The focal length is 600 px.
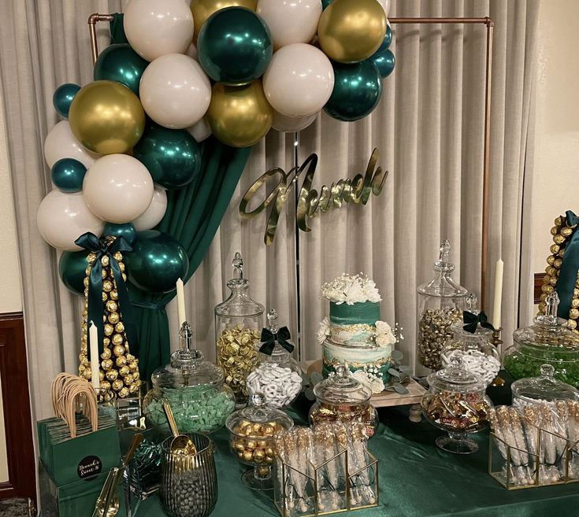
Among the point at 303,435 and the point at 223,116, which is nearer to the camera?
the point at 303,435

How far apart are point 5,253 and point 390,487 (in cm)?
153

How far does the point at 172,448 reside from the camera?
4.09 feet

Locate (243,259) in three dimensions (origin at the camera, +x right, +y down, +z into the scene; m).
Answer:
(-0.17, 0.00, 2.17)

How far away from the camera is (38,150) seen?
1942 millimetres

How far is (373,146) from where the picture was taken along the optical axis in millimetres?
2238

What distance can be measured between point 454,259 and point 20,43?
1.69m

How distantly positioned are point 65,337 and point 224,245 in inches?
24.5

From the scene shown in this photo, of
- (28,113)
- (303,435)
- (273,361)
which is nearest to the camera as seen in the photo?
(303,435)

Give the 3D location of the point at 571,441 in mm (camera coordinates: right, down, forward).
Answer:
(648, 420, 1374)

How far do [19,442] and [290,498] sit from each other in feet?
4.48

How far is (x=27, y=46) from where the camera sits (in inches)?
74.2

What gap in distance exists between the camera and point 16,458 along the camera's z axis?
87.1 inches

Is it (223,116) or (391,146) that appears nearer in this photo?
(223,116)

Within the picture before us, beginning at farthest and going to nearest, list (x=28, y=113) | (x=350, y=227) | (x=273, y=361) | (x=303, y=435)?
(x=350, y=227) → (x=28, y=113) → (x=273, y=361) → (x=303, y=435)

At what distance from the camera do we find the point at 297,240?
2.20m

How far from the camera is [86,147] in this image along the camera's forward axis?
5.45 ft

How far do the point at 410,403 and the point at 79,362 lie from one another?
3.63ft

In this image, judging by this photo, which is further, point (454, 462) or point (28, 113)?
point (28, 113)

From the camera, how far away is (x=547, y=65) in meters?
2.46

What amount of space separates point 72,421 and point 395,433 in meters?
0.89

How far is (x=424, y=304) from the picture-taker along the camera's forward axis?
1.92 m

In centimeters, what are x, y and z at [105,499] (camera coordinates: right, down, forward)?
(-37, 48, 119)
